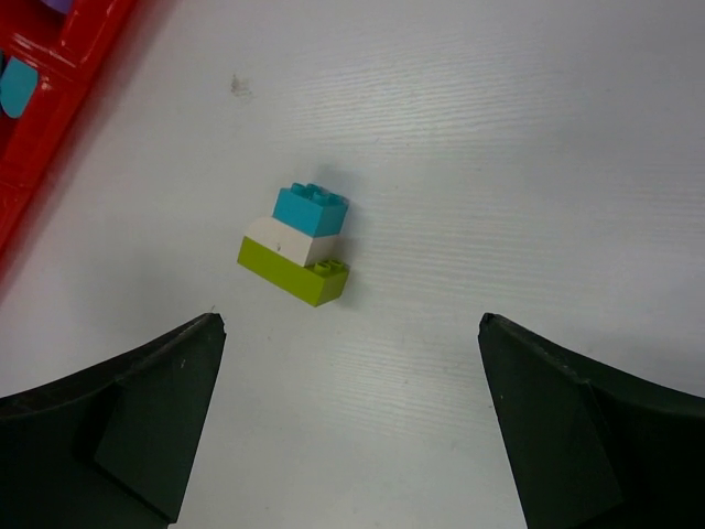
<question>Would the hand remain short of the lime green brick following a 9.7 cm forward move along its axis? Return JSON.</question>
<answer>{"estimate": false}</answer>
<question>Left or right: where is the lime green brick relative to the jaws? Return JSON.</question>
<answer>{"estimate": "left"}</answer>
